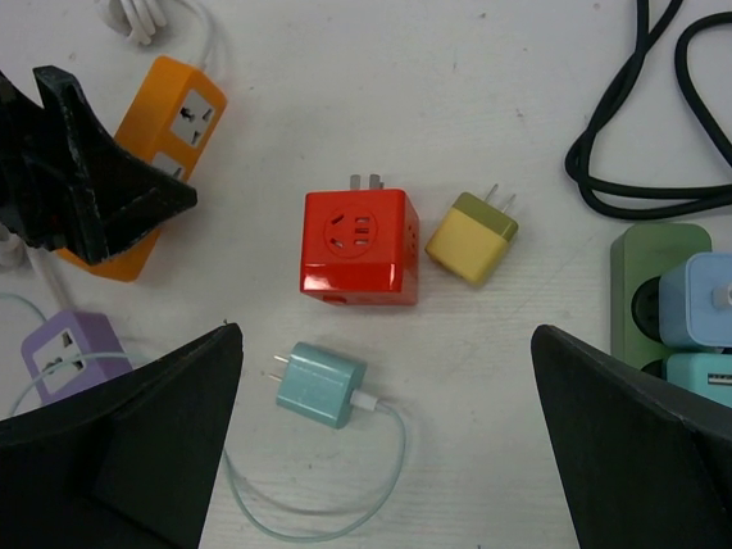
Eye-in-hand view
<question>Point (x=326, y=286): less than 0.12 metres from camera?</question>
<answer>No</answer>
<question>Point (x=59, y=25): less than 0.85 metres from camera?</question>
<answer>Yes</answer>
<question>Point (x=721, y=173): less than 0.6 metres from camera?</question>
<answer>Yes</answer>
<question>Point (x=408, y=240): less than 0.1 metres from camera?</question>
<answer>No</answer>
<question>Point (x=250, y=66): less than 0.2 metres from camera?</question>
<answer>No</answer>
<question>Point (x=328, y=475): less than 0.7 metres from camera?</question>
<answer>Yes</answer>
